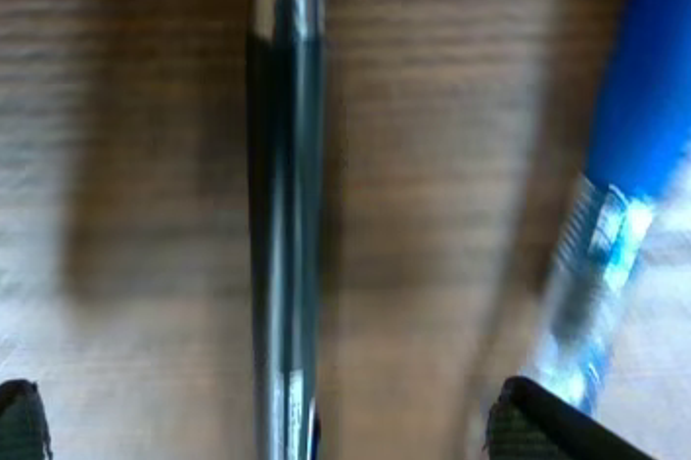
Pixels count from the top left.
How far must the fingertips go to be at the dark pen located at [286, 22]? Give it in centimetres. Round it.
about 6 centimetres

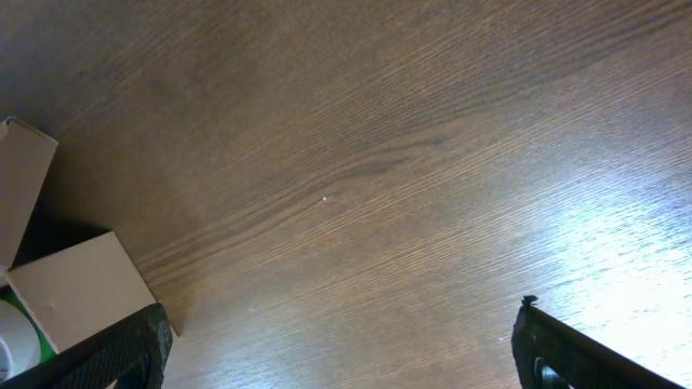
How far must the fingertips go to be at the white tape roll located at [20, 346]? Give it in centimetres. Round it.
about 40 centimetres

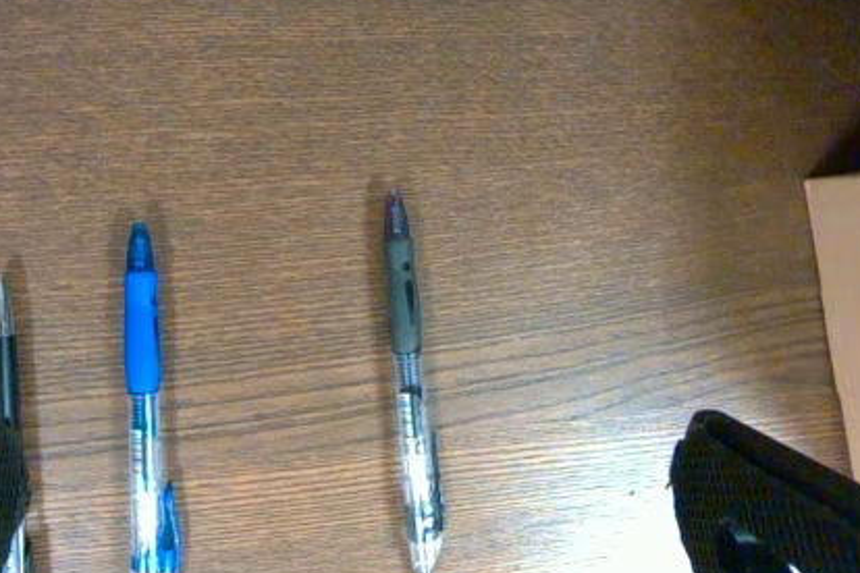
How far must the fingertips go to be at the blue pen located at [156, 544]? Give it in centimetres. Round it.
about 17 centimetres

